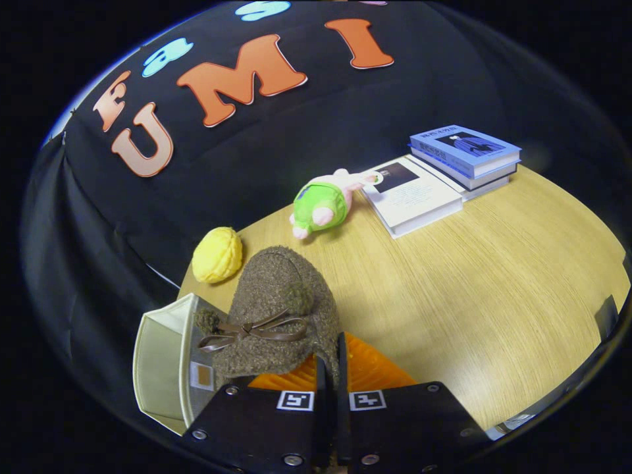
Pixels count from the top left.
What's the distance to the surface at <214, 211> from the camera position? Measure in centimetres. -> Relative to the camera, the surface at <214, 211> sits at a depth of 77.5 cm.
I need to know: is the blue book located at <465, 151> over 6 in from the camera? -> yes
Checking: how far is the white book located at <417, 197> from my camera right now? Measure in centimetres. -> The range from the camera to the white book located at <417, 197> is 40.4 cm.
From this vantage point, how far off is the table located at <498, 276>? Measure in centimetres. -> The distance between the lens and the table located at <498, 276> is 23.2 cm.
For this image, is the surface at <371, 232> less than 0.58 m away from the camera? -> yes
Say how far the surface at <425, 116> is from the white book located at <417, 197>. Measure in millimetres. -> The real-world distance between the surface at <425, 116> and the white book located at <417, 197> is approximately 477 mm.
